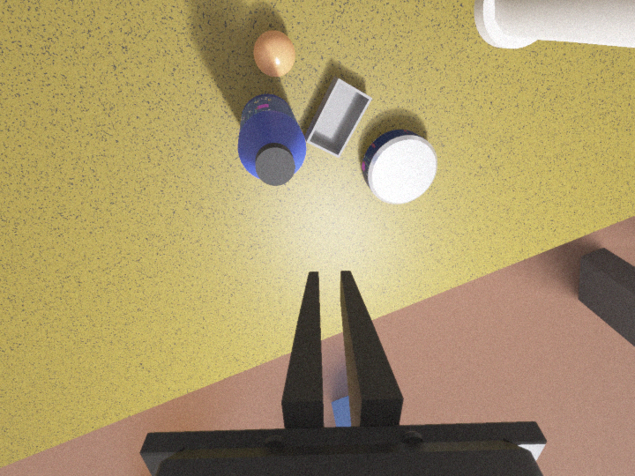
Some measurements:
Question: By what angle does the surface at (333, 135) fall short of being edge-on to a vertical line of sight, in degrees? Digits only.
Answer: 90

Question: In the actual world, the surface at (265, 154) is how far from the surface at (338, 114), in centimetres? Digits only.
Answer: 16.9

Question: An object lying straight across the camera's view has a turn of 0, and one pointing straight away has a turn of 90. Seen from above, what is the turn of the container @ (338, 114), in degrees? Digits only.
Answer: 62

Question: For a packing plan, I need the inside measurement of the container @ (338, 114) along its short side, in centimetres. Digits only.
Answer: 3.7

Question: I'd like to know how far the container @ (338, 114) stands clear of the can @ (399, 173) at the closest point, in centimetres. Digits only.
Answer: 3.2

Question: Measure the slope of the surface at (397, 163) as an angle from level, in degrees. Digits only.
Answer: 0

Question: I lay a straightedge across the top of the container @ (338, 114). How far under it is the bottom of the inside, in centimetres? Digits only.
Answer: 1.9

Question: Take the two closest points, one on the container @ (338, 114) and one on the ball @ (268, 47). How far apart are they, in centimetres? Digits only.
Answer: 4.7

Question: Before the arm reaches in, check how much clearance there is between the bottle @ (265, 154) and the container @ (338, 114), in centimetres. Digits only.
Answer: 1.4

